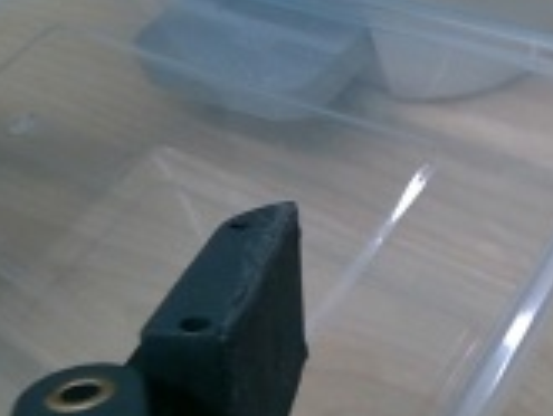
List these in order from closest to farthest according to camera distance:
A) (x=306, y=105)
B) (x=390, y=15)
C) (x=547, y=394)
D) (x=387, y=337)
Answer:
(x=547, y=394) < (x=387, y=337) < (x=390, y=15) < (x=306, y=105)

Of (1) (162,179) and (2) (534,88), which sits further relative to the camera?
(1) (162,179)

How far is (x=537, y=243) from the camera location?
0.573ft

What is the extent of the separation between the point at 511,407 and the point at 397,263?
4.9cm

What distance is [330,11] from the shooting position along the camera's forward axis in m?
0.200

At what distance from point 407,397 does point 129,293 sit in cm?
8.5

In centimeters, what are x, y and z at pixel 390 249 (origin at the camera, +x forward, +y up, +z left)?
(18.8, -1.1, -3.0)

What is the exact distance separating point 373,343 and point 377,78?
8.3 centimetres

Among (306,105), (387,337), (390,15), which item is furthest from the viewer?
(306,105)

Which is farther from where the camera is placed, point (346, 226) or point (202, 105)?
point (202, 105)

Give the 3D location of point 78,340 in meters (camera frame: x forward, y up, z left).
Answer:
(0.201, -0.035, 0.050)

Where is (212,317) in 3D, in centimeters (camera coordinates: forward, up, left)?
(7.7, -1.1, 0.6)

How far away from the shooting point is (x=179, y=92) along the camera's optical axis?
0.796 ft

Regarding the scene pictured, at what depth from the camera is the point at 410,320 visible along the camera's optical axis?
0.566 feet

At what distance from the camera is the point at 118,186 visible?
23.8 centimetres

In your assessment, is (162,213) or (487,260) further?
(162,213)

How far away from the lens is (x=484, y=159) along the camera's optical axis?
198 mm

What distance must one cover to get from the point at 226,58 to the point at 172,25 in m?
0.021

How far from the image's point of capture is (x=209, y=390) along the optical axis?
75 mm

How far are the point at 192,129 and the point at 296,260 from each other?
145mm

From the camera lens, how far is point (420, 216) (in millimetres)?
192

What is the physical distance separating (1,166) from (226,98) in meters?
0.078

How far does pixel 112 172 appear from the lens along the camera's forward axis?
0.243 metres
